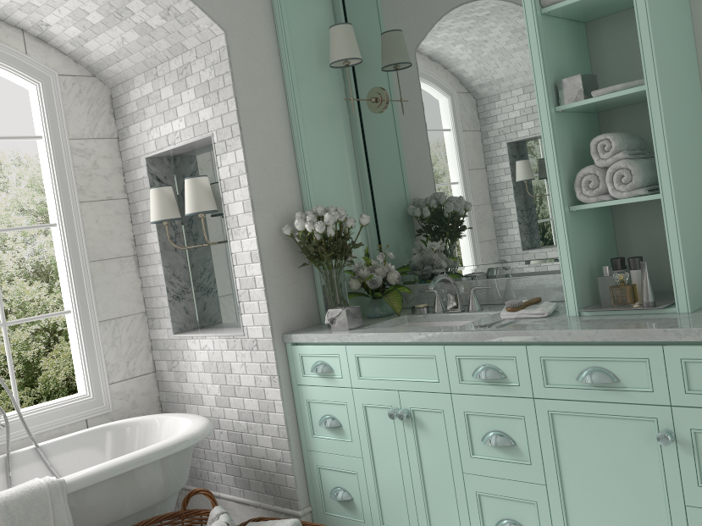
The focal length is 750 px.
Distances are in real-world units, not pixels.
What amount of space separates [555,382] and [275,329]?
1.58 meters

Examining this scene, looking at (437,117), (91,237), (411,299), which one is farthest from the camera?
(91,237)

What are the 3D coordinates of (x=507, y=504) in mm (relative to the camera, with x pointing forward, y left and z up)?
(3143, -651, -1004)

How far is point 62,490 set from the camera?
10.4 ft

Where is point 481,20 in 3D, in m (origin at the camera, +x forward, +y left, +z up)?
(3.72, -0.65, 1.20)

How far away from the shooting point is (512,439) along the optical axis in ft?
10.1

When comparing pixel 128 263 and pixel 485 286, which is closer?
pixel 485 286

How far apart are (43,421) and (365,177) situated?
230 cm

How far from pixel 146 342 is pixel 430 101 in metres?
2.32

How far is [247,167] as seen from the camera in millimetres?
3898

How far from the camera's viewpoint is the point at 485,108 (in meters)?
3.77

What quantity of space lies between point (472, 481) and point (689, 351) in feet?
3.74

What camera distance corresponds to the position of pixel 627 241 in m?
3.38

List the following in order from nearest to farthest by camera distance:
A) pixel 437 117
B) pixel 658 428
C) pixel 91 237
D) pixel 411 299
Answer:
pixel 658 428 < pixel 437 117 < pixel 411 299 < pixel 91 237

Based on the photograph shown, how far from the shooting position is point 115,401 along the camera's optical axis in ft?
15.0

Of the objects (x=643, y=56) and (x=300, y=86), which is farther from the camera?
(x=300, y=86)

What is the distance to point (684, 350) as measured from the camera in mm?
2548

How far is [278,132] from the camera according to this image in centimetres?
407

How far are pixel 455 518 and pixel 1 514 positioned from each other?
1886 mm

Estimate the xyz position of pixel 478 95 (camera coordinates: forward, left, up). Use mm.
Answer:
(3791, -646, 848)

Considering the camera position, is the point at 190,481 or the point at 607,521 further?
the point at 190,481

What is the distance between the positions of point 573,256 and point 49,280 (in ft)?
26.2

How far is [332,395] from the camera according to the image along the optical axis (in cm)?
378
